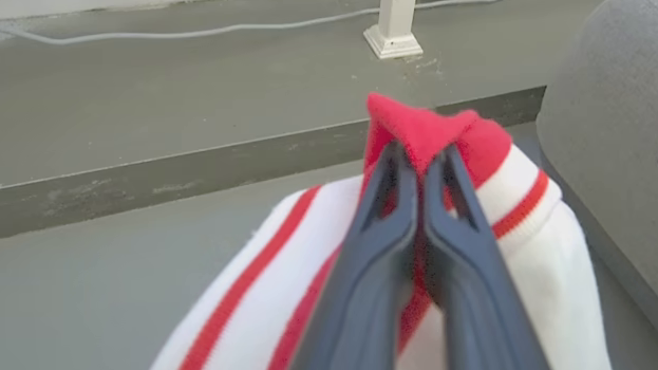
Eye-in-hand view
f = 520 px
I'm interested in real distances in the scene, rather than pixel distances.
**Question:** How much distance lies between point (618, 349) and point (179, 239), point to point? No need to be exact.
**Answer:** The distance is about 496 millimeters.

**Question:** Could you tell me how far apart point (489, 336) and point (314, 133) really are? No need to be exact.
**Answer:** Just about 585 millimeters.

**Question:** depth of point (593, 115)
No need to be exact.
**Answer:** It's about 484 millimeters away.

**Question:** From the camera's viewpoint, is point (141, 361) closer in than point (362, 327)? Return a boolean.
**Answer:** false

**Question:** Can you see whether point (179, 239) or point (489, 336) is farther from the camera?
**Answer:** The farther one is point (179, 239).

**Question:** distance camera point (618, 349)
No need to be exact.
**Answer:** That's 539 millimeters.

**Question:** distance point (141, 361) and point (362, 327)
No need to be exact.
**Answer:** Best guess: 516 millimeters.

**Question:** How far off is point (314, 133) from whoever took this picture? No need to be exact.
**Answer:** The camera is 642 millimeters from point (314, 133).

